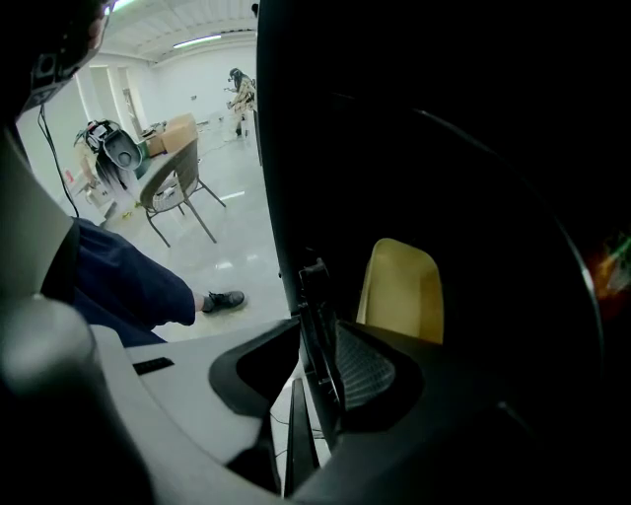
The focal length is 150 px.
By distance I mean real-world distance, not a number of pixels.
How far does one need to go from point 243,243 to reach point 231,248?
0.09 meters

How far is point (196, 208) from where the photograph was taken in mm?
1174

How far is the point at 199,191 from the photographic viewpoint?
1.31m

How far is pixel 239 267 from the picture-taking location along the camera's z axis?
0.90m

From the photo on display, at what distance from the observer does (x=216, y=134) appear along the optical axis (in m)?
2.46

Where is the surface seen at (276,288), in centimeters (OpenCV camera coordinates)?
(-25.1, 22.8, 85.5)

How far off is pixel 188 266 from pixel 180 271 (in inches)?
2.88

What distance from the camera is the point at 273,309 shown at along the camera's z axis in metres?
0.79

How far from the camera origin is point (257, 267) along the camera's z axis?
915mm

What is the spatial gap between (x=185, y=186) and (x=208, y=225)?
1.518 ft

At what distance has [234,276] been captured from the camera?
2.837 feet

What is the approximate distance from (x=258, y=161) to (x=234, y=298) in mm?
1754

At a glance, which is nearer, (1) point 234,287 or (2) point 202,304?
(2) point 202,304

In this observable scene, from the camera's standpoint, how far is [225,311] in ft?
2.44

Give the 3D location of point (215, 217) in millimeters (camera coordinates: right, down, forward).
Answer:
(-891, -286, 1119)

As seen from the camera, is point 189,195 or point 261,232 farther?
point 261,232

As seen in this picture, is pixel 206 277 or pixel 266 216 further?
pixel 266 216

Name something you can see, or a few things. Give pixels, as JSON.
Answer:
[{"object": "yellow container", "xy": [399, 291]}]
